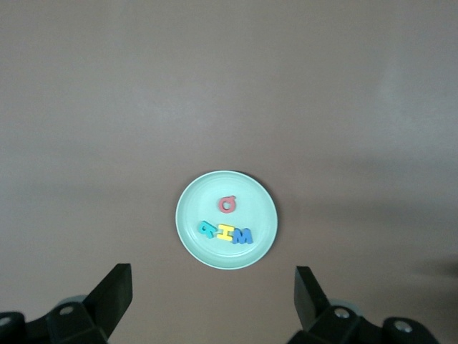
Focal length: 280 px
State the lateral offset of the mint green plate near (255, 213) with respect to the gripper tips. 0.057m right
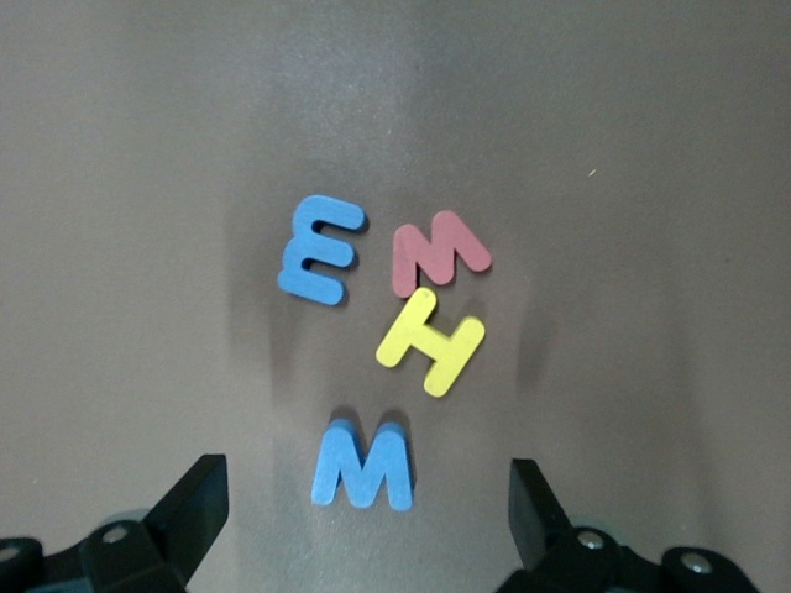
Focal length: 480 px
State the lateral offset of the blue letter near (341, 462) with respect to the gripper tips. 0.011m left
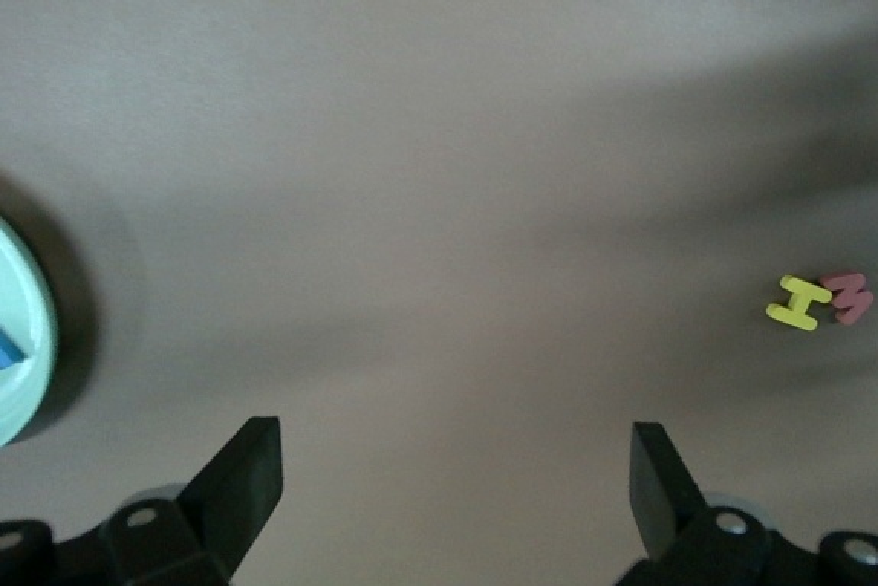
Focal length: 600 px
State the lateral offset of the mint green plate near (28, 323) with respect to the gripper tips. 0.274m left
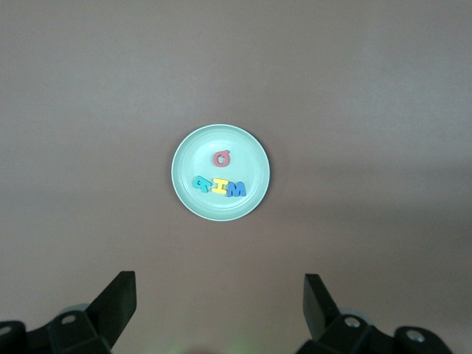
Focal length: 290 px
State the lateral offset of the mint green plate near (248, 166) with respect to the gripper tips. 0.030m right
